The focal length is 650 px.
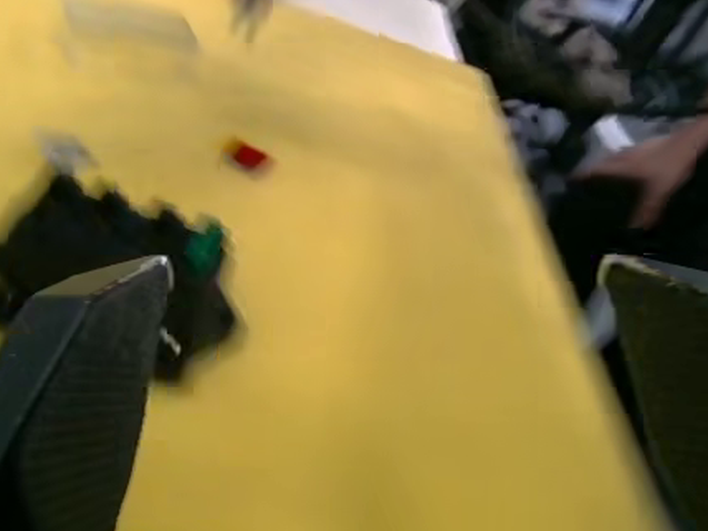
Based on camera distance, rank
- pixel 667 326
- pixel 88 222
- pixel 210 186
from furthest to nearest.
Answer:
pixel 210 186
pixel 88 222
pixel 667 326

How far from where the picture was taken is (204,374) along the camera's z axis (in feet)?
0.638

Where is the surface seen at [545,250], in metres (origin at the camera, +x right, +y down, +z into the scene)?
(0.095, -0.008, 0.329)

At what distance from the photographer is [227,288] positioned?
22.4 centimetres

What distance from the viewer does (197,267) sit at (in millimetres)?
192

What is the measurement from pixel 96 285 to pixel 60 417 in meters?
0.021

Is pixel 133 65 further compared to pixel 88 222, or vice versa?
pixel 133 65

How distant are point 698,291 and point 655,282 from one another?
0.036ft

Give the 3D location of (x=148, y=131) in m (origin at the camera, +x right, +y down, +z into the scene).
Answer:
(-0.090, -0.059, 0.278)

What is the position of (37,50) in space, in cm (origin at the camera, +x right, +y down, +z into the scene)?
(-15.0, -10.2, 29.4)

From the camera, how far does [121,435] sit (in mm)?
80

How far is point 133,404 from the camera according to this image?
8.4cm

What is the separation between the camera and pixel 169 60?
0.336 m

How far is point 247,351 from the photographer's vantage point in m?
0.207

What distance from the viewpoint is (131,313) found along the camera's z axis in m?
0.084

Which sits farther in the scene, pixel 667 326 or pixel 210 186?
pixel 210 186

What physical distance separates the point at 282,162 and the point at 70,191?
12.6 cm

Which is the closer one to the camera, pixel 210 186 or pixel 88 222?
pixel 88 222

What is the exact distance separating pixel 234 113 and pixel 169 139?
0.049 metres

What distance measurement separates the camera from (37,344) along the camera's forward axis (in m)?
0.066

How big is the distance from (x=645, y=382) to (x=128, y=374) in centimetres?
7.1

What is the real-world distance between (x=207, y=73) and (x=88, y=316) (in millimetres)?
295

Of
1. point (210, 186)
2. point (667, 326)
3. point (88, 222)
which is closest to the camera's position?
point (667, 326)
